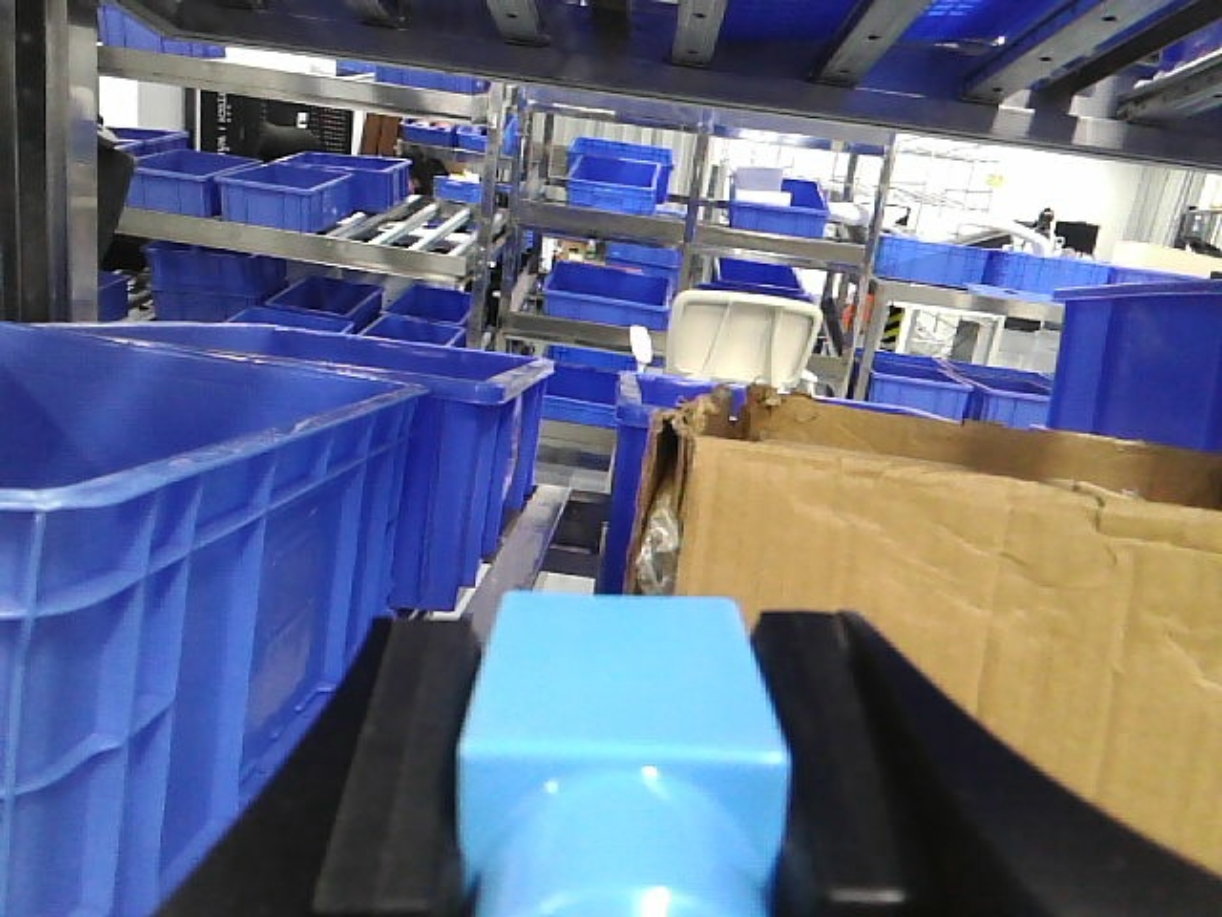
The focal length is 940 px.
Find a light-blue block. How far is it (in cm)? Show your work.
Position in the image: (625, 755)
Opposite edges: (459, 754), (787, 754)
Apparent span = 787 − 459 = 328 px
Real span ≈ 2.9 cm
Distance = focal length × real span ÷ apparent span = 940 × 2.9 ÷ 328 = 8.3 cm
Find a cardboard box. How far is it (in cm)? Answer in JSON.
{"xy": [1037, 564], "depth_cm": 31.4}
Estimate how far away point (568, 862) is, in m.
0.076
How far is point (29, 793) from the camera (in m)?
0.246
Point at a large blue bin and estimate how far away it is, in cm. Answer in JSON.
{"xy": [193, 562], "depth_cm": 30.5}
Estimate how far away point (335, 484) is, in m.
0.453
